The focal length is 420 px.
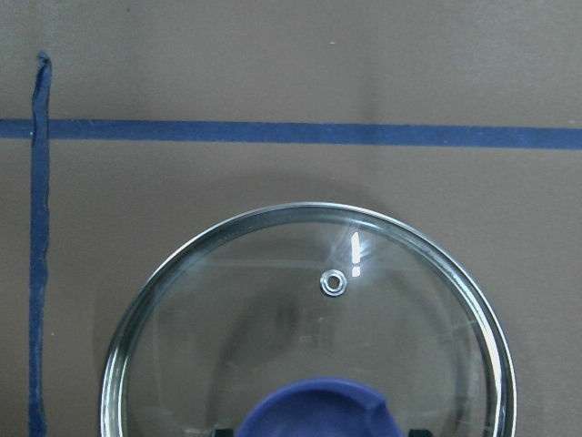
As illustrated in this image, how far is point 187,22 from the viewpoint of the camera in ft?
0.68

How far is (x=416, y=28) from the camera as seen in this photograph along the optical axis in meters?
0.20

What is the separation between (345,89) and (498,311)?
129 mm

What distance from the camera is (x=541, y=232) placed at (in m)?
0.20

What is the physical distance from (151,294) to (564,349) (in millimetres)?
197

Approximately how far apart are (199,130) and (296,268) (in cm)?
8.2

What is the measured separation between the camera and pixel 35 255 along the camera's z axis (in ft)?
0.69

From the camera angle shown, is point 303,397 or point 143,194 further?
point 143,194

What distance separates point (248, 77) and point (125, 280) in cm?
11.6

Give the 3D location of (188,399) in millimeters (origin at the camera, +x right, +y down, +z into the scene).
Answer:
(-50, 87, 206)

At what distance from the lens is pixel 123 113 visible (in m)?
0.21

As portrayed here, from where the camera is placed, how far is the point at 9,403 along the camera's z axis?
214mm

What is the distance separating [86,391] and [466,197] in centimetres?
20.9

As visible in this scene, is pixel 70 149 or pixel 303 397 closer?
pixel 303 397

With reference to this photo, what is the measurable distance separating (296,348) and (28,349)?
135mm

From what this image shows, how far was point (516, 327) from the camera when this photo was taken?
0.661 feet

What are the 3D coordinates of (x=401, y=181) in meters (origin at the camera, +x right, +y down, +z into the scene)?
(0.053, -0.019, 0.202)

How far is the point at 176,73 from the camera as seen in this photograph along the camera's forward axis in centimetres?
20.6

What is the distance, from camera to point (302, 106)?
20.4 centimetres

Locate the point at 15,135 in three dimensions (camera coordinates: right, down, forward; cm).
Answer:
(-13.8, -4.3, 21.1)

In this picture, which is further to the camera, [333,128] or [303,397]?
[333,128]
